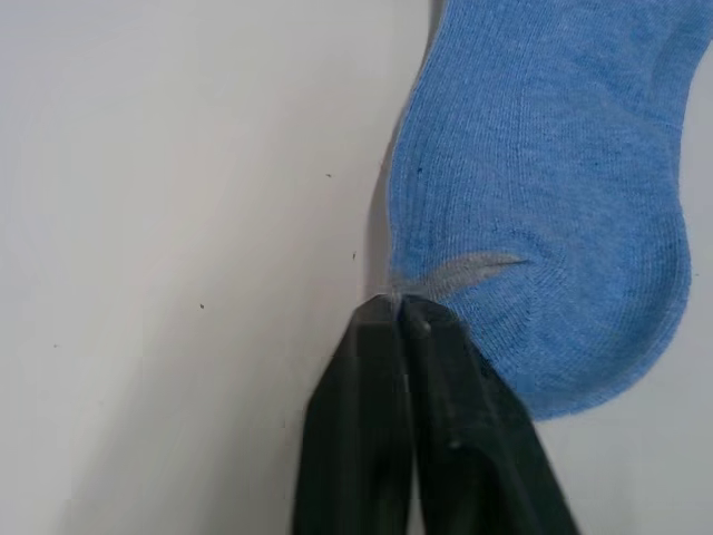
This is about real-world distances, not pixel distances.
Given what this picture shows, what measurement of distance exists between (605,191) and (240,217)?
0.106 metres

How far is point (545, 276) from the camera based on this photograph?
0.108 m

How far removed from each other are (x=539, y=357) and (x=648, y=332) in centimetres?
3.0

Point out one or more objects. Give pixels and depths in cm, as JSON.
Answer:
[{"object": "light blue socks", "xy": [546, 200], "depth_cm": 11.9}]

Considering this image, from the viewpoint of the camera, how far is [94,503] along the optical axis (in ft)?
0.329

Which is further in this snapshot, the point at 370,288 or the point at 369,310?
the point at 370,288

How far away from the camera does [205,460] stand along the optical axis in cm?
10.4

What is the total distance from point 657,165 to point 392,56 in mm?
94

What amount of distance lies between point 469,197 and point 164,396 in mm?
94

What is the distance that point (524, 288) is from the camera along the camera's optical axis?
0.106 metres

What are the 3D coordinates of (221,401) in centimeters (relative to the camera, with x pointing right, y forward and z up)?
(-3.3, 11.0, -3.4)

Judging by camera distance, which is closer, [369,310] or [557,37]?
[369,310]

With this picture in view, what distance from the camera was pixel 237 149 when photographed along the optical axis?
0.142 metres

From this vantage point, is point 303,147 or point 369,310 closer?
point 369,310

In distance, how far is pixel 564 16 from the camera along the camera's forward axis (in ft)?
0.465

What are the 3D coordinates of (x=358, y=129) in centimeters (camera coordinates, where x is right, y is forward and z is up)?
(0.2, 14.3, 4.4)

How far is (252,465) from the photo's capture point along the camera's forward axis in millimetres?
104

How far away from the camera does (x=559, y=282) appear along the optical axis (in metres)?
0.108
